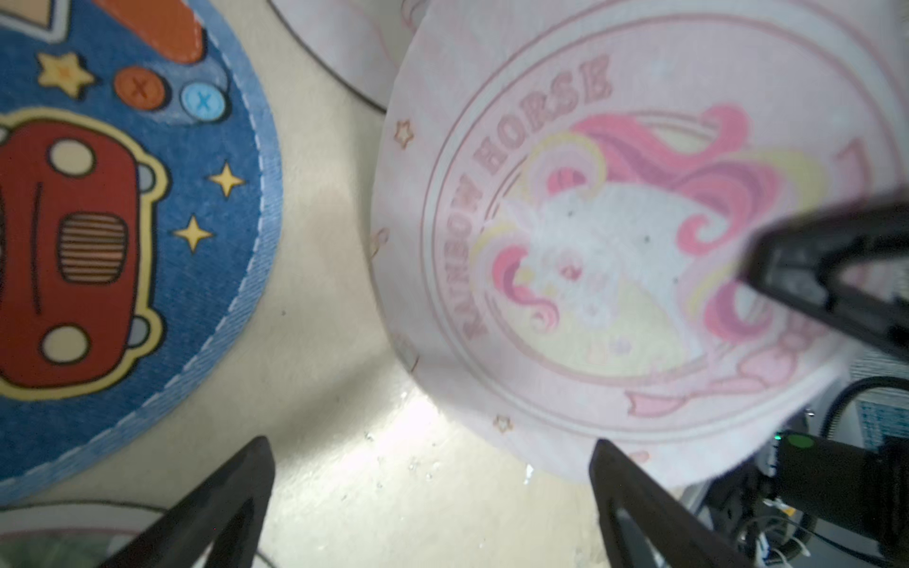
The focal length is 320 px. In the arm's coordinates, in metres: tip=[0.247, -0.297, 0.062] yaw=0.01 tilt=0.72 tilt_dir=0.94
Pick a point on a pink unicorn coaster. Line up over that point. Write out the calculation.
Pink unicorn coaster: at (601, 137)
Going straight down, the gripper lands at: (390, 411)
Offset right in the image ≈ 0.037 m
Offset up in the image ≈ 0.088 m
Image right, in the arm's axes = (cos(yaw), sin(yaw)) = (cos(0.01), sin(0.01)) = (1.000, 0.010)
Image up, in the arm's axes = (-sin(yaw), cos(yaw)) = (-0.010, 1.000)
Move = offset right × image right + offset up × image up = 0.037 × (1.000, 0.010) + 0.088 × (-0.010, 1.000) = (0.036, 0.088) m
Goal = tip + move = (0.247, -0.297) + (0.036, 0.088) = (0.283, -0.209) m
Length of the move = √(0.036² + 0.088²) = 0.095 m
Lined up before moving (within 0.02 m)? 0.095 ≥ 0.02, so no
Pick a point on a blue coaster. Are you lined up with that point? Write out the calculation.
Blue coaster: at (140, 158)
Going straight down, the gripper lands at: (390, 411)
Offset right in the image ≈ -0.085 m
Offset up in the image ≈ 0.086 m
Image right, in the arm's axes = (cos(yaw), sin(yaw)) = (cos(0.01), sin(0.01)) = (1.000, 0.010)
Image up, in the arm's axes = (-sin(yaw), cos(yaw)) = (-0.010, 1.000)
Move = offset right × image right + offset up × image up = -0.085 × (1.000, 0.010) + 0.086 × (-0.010, 1.000) = (-0.086, 0.085) m
Goal = tip + move = (0.247, -0.297) + (-0.086, 0.085) = (0.161, -0.212) m
Length of the move = √((-0.086)² + 0.085²) = 0.121 m
Lined up (within 0.02 m)? 0.121 ≥ 0.02, so no
